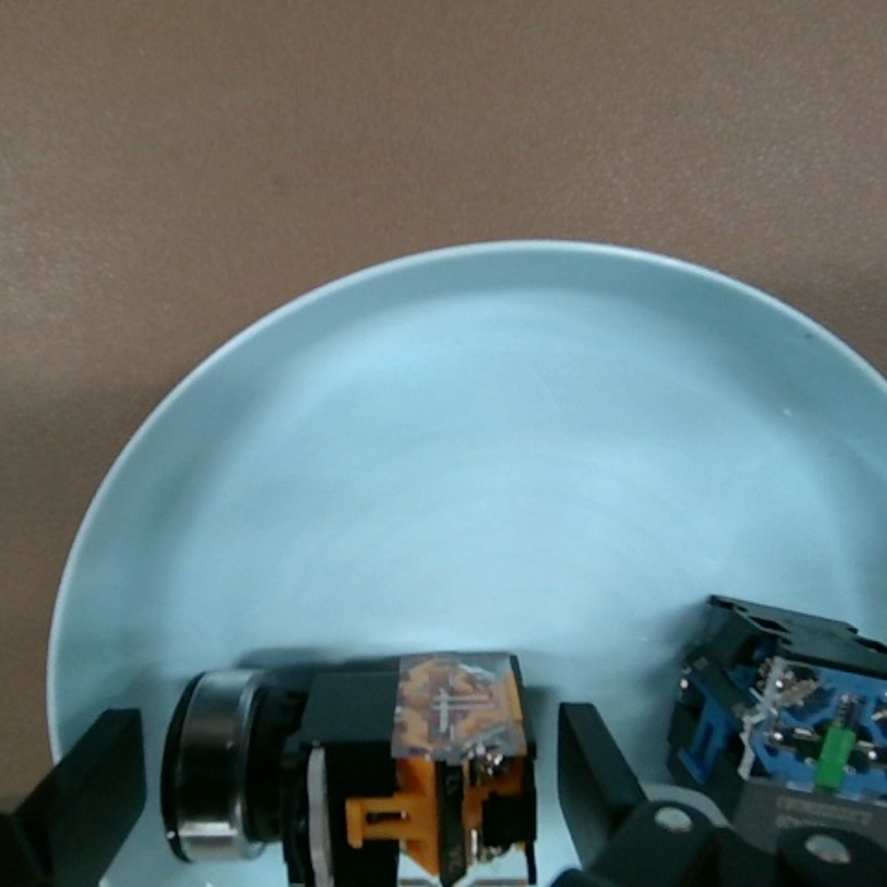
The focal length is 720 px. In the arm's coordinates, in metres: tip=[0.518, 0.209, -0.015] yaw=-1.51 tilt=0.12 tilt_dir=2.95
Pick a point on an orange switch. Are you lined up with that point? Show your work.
Orange switch: pixel (413, 740)
Spot straight below the gripper: (354, 722)
Offset right in the picture ≈ 0.014 m
Offset up in the picture ≈ 0.019 m (measured parallel to the ground, though from here the point appears below the landing spot)
Picture right, in the arm's axes = (cos(yaw), sin(yaw)) = (cos(-1.51), sin(-1.51)) = (0.061, -0.998)
Picture up, in the arm's axes = (-sin(yaw), cos(yaw)) = (0.998, 0.061)
Move = offset right × picture right + offset up × picture up = 0.014 × (0.061, -0.998) + 0.019 × (0.998, 0.061) = (0.020, -0.013) m
Goal = tip + move = (0.518, 0.209) + (0.020, -0.013) = (0.538, 0.196) m
Distance to move = √(0.020² + (-0.013)²) = 0.024 m
Lined up (within 0.02 m)? 0.024 ≥ 0.02, so no
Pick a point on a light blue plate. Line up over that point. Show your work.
Light blue plate: pixel (505, 444)
Spot straight below the gripper: (354, 722)
Offset right in the picture ≈ 0.033 m
Offset up in the picture ≈ 0.066 m
Picture right, in the arm's axes = (cos(yaw), sin(yaw)) = (cos(-1.51), sin(-1.51)) = (0.061, -0.998)
Picture up, in the arm's axes = (-sin(yaw), cos(yaw)) = (0.998, 0.061)
Move = offset right × picture right + offset up × picture up = 0.033 × (0.061, -0.998) + 0.066 × (0.998, 0.061) = (0.068, -0.029) m
Goal = tip + move = (0.518, 0.209) + (0.068, -0.029) = (0.586, 0.180) m
Distance to move = √(0.068² + (-0.029)²) = 0.074 m
Lined up already (within 0.02 m)? 0.074 ≥ 0.02, so no
